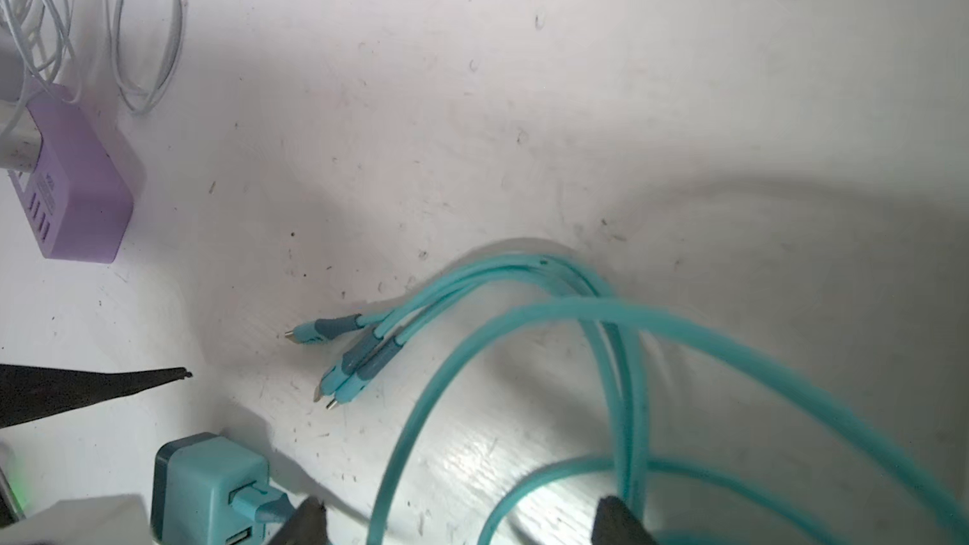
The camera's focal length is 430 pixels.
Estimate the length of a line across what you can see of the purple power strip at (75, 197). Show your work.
Actual span ≈ 11.9 cm
Edges: (34, 96), (102, 263)
Span in the image = √((102 − 34)² + (263 − 96)²) = 180 px
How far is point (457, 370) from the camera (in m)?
0.14
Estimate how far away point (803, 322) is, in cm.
9.9
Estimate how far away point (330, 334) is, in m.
0.17
